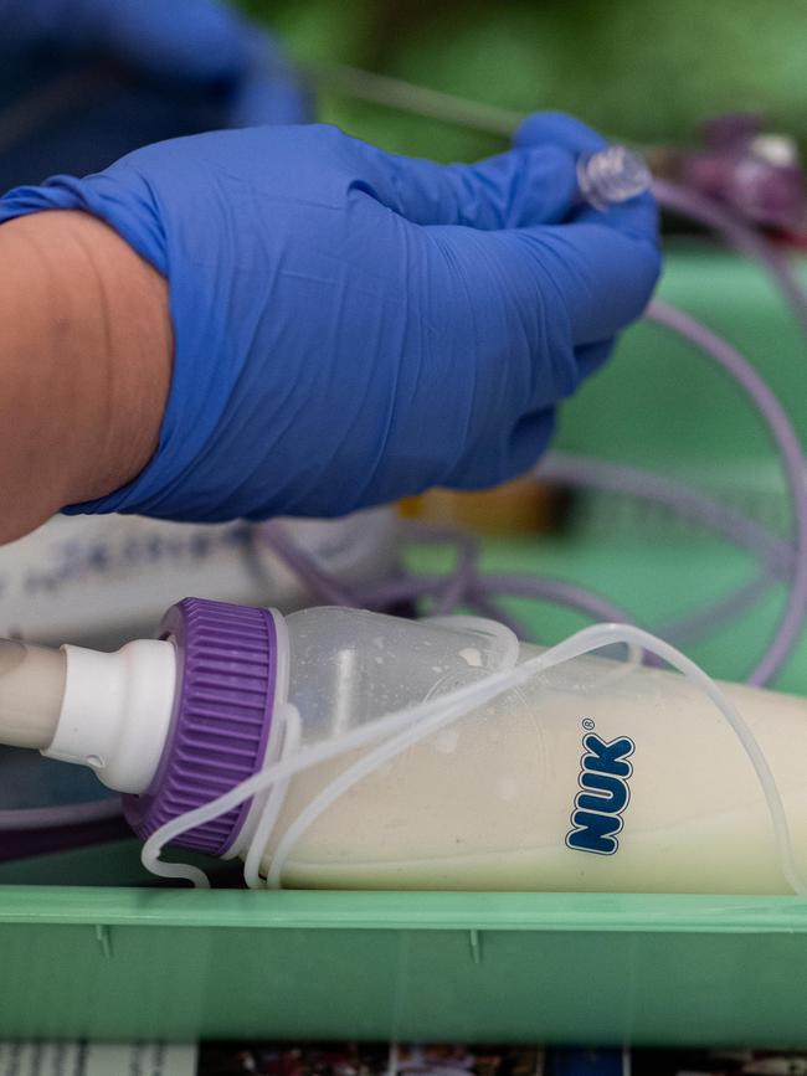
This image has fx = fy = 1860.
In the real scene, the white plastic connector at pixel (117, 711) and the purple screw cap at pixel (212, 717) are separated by 18 millimetres, point to point.
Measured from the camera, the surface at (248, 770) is 357 millimetres away.
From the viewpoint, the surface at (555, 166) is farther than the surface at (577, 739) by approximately 60 millimetres.
